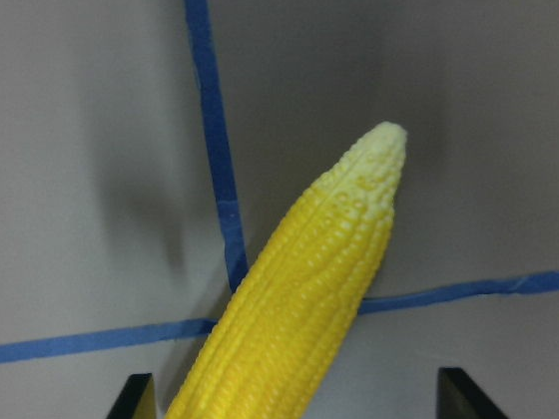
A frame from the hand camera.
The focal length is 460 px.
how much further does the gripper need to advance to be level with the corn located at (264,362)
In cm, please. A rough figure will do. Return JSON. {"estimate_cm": 2}
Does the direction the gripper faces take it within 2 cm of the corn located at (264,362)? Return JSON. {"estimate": true}
